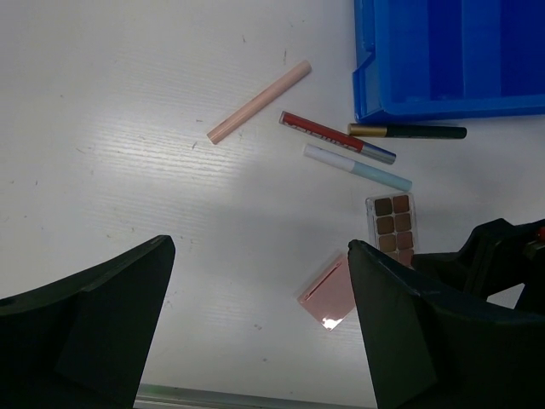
Q1. Advance the TCP 6 inches along its approach direction: would it remain short of the dark gold-capped pencil at (408, 130)?
[1] No
[2] Yes
A1. 2

Q2. What depth would a depth sensor at the camera report for the red-and-silver pencil at (336, 135)?
[1] 13.9 inches
[2] 8.8 inches
[3] 21.9 inches
A2. 1

Q3. If the end effector travels 3.6 inches straight along where it's pointed, does it stop short of the pale blue pencil at (357, 168)?
[1] No
[2] Yes
A3. 2

Q4. gripper pushed 2 inches where it points... still short of the pink square at (328, 295)?
[1] Yes
[2] No
A4. 1

Q5. Estimate the distance between the fingertips and the pink pencil at (259, 102).
[1] 9.3 inches
[2] 5.3 inches
[3] 16.5 inches
[4] 29.0 inches
A5. 1

Q6. left shift needed to align gripper with the red-and-silver pencil at (336, 135)?
[1] Yes
[2] No
A6. 2

Q7. gripper to the dark gold-capped pencil at (408, 130): go left or go right?
[1] right
[2] left
A7. 1

